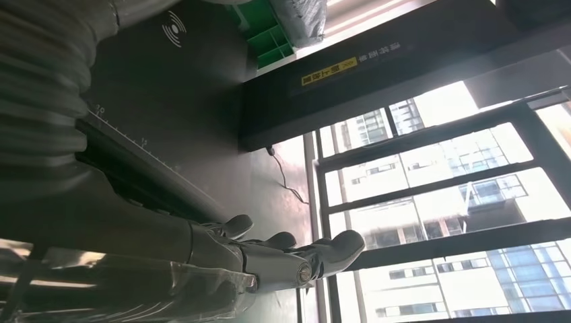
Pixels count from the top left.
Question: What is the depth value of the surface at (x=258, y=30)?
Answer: Approx. 58.7 cm

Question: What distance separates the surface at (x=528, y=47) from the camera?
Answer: Approx. 32.7 cm

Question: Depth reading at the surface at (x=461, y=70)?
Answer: Approx. 35.1 cm

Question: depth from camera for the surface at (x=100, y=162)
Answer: Approx. 24.7 cm

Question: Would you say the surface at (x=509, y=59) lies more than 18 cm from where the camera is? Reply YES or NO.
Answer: YES

